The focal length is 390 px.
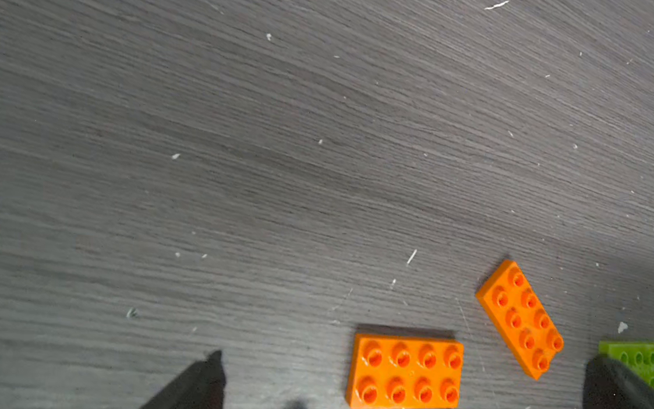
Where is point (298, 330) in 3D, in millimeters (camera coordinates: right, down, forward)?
(-12, 58, 206)

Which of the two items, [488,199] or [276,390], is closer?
[276,390]

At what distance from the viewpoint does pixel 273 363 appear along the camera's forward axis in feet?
0.666

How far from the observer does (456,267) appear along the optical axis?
23.1cm

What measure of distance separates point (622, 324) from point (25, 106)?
1.220ft

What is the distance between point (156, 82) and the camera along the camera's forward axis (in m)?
0.193

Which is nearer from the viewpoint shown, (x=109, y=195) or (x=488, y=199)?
(x=109, y=195)

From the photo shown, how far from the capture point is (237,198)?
0.201 meters

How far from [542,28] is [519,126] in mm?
79

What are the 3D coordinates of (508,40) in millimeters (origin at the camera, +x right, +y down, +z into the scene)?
(129, -109, 250)

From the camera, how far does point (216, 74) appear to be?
0.656 feet

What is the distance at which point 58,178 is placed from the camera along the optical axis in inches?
7.21

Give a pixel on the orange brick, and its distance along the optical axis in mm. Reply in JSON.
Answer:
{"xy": [405, 372], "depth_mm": 210}

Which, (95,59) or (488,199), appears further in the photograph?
(488,199)

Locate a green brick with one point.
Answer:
(639, 360)

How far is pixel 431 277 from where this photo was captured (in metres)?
0.227

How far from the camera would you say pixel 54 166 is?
0.183m

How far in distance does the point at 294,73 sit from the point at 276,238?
82mm

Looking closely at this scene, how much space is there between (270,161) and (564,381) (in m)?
0.232
